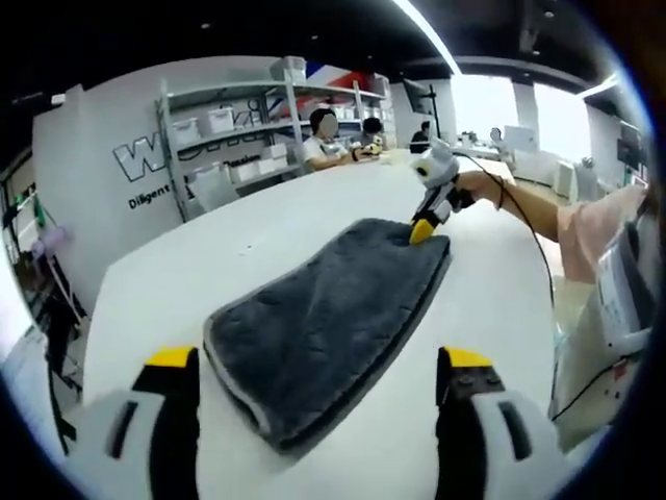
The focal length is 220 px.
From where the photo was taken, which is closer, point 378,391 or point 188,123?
point 378,391

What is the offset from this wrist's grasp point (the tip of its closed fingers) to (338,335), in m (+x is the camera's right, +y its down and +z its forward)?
(0.015, 0.038, 0.086)

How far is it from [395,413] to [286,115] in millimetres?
3488

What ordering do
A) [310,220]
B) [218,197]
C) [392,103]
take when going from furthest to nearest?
[392,103] > [218,197] > [310,220]

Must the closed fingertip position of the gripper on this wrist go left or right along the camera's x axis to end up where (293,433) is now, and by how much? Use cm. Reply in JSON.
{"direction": "left", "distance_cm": 2.3}

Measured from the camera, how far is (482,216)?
0.45 meters

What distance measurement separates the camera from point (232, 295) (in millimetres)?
335

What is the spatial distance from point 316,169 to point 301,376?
1.62m

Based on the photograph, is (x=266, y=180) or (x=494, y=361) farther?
(x=266, y=180)

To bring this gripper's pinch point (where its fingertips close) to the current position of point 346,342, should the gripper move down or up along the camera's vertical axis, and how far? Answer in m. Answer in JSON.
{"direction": "down", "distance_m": 0.041}

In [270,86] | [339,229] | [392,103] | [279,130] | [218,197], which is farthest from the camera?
[392,103]

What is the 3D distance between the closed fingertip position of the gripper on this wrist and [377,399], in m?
0.11

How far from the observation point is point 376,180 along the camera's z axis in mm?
887

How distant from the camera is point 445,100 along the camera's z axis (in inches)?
159.94

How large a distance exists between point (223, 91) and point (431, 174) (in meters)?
2.46

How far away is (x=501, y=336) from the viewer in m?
0.18

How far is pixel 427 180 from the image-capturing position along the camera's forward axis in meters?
0.34

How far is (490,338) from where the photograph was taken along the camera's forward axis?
0.18 metres

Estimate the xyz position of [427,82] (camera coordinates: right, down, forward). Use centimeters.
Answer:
(269.6, -446.1, 412.1)

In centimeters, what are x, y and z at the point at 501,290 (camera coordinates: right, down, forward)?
(25.4, 6.0, 23.9)

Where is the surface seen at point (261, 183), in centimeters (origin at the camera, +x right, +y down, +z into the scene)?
(-87.1, -87.3, 274.6)

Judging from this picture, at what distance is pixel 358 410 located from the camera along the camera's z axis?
0.15 m

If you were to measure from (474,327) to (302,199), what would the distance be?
68.9cm

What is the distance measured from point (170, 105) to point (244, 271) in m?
2.34

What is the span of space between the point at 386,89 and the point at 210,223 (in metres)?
5.45

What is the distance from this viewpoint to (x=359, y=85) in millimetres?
4078

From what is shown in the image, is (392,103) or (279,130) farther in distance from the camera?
(392,103)
